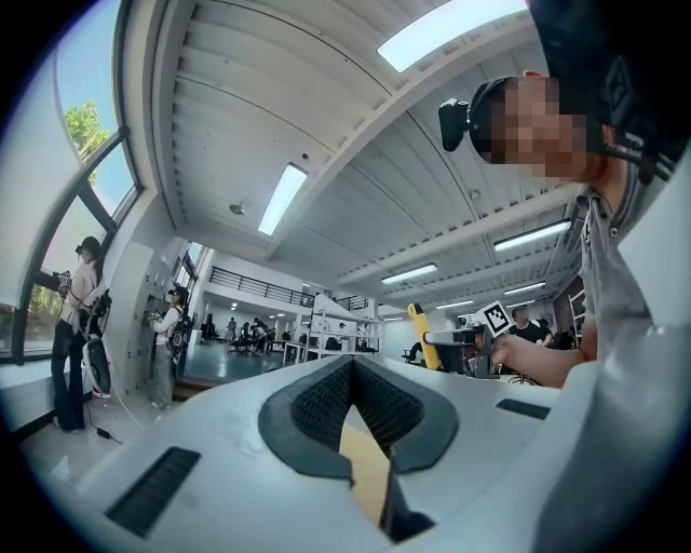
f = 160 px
The knife seen at x=421, y=335 appears at a camera distance of 0.32 metres.
Behind the surface at x=356, y=262, at a greater camera distance, sits the surface at x=448, y=310, by 0.95 metres.
The distance from the camera to the surface at x=387, y=150 is 1.33 metres.
Relative to the camera, the surface at x=226, y=192 sits at a depth of 1.79 metres.
Of the two, the surface at x=434, y=214 and the surface at x=335, y=251, the one nearest the camera is the surface at x=434, y=214.
The segment joining the knife seen at x=421, y=335 and the surface at x=434, y=214 has a length of 2.21 metres.
The Euclidean distance from the surface at x=387, y=150 to the surface at x=356, y=262 measures 2.36 metres.
